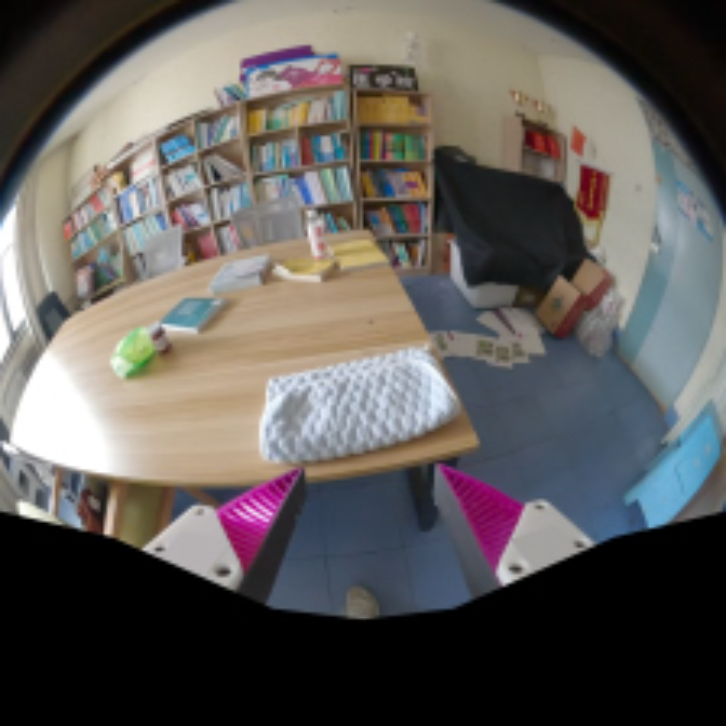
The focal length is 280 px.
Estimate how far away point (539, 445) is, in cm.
115.3
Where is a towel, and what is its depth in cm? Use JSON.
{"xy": [358, 403], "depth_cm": 49.3}
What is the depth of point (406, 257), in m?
2.396
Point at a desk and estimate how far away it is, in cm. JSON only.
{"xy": [196, 390], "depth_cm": 59.4}
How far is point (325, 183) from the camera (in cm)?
189.7
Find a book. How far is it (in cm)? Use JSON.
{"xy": [199, 316], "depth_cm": 81.0}
